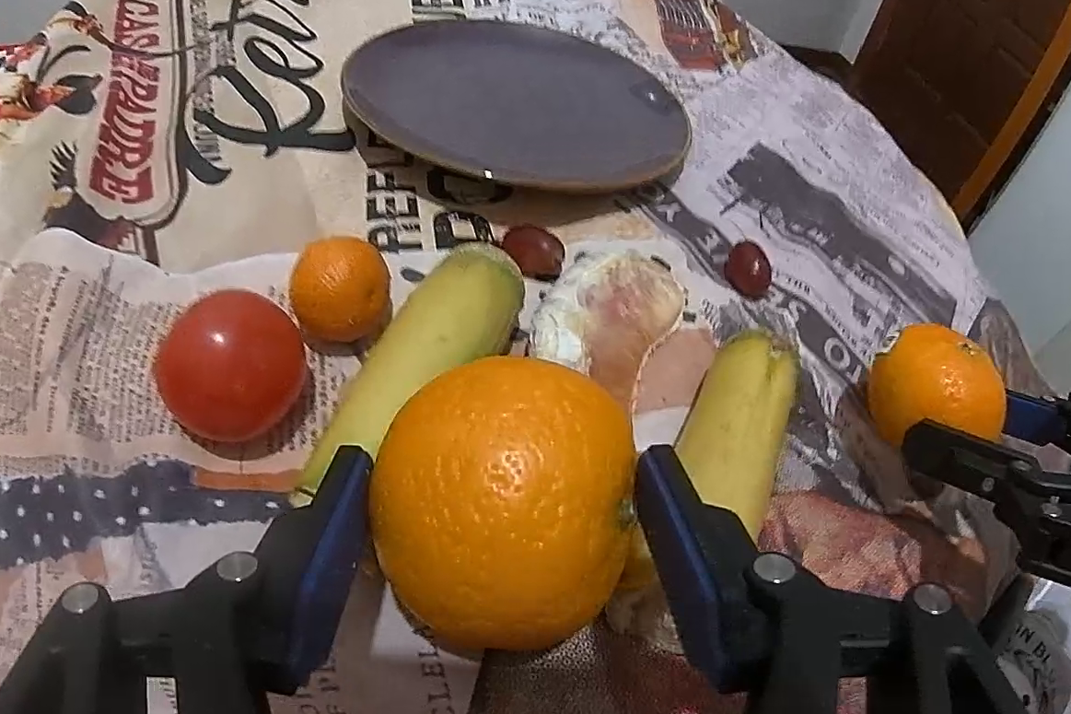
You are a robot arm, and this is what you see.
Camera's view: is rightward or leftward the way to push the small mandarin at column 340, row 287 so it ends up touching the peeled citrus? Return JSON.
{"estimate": "rightward"}
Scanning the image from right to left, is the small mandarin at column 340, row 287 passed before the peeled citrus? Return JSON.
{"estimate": "no"}
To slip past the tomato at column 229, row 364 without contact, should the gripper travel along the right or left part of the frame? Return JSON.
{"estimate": "right"}
